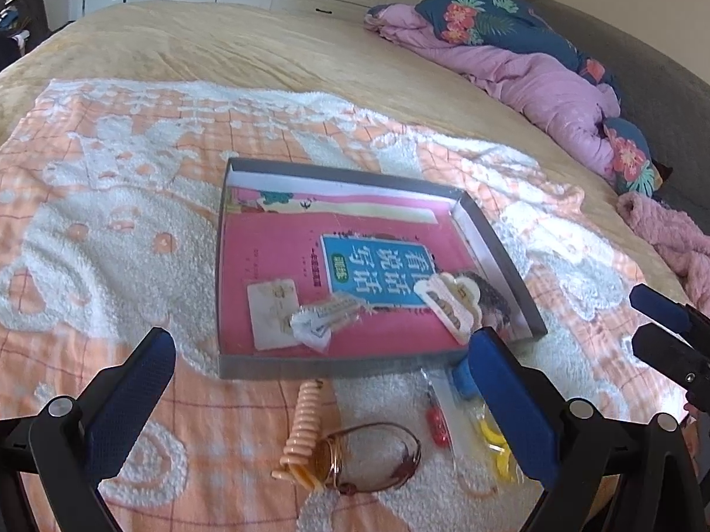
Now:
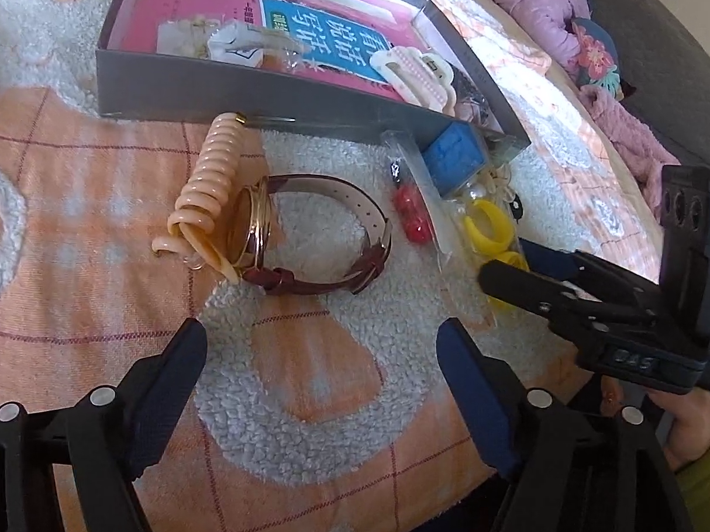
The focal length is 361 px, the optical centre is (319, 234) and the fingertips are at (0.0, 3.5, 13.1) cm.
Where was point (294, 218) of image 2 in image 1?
[357, 445]
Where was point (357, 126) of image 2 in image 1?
[402, 368]
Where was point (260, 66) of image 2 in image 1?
[330, 348]
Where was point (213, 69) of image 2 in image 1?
[299, 362]
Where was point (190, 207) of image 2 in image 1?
[293, 454]
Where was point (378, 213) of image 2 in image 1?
[413, 439]
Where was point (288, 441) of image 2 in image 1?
out of view
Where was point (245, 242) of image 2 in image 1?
[328, 472]
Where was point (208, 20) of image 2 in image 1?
[285, 282]
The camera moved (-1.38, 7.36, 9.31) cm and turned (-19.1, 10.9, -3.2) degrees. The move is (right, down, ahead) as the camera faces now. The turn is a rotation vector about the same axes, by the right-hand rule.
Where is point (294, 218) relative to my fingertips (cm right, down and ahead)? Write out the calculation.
Same point in image 1: (357, 445)
Lens distortion: too large to triangulate
Depth ≈ 16.0 cm
Right of the camera = (x − centre x) × depth ÷ focal length = (294 − 319) × 16.0 ÷ 361 = -1.1 cm
Down from the camera = (y − centre y) × depth ÷ focal length = (218 − 234) × 16.0 ÷ 361 = -0.7 cm
Offset = (right, down, depth) − fingertips = (-1.1, -0.7, 16.0) − (0.0, 3.5, 13.1) = (-1.1, -4.2, 2.9) cm
Between the fingers? no
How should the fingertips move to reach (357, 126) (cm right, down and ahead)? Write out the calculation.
Same point in image 1: (402, 368)
Lens distortion: too large to triangulate
Depth ≈ 19.4 cm
Right of the camera ≈ 2.1 cm
Down from the camera ≈ -6.0 cm
Offset = (right, down, depth) − fingertips = (2.1, -6.0, 19.4) − (0.0, 3.5, 13.1) = (2.1, -9.5, 6.3) cm
Between the fingers? no
